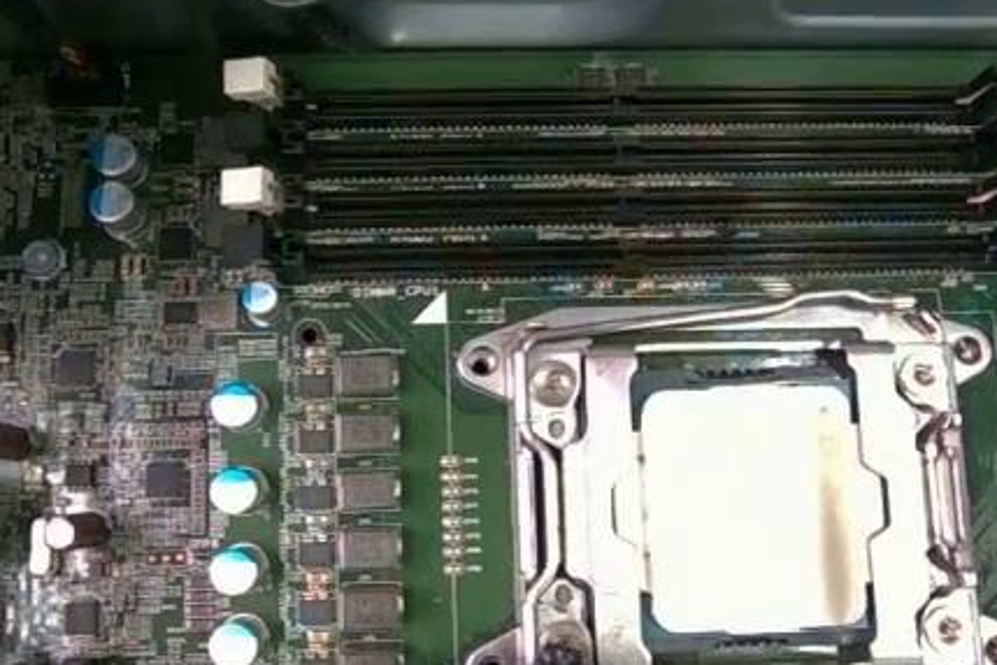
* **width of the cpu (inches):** 2
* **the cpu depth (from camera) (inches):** 7
